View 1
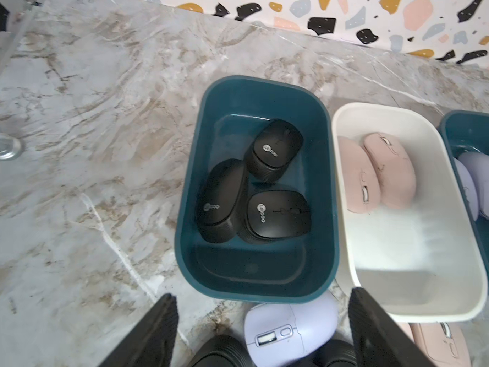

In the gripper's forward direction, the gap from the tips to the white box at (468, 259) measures 5.5 inches.
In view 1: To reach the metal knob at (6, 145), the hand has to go left.
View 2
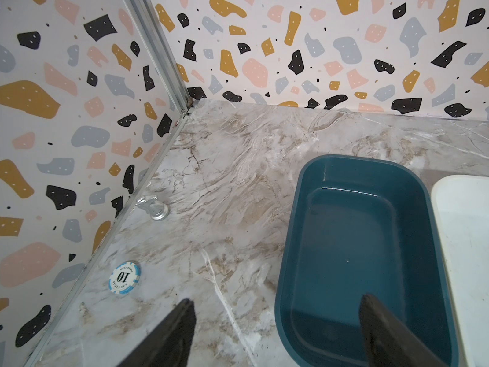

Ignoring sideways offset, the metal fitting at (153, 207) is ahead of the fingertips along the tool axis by 8.3 inches.
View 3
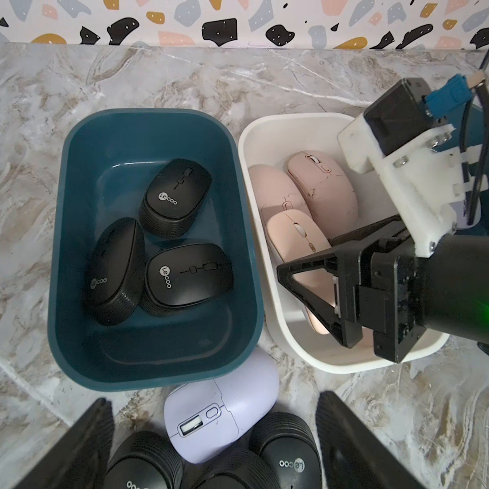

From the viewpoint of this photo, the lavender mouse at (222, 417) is 8.6 inches away.
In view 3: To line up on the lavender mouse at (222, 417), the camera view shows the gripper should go down.
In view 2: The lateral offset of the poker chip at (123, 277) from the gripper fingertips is 8.3 inches to the left.
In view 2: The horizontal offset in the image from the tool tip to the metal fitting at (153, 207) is 7.3 inches to the left.
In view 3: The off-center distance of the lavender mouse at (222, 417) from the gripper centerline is 0.4 inches to the right.
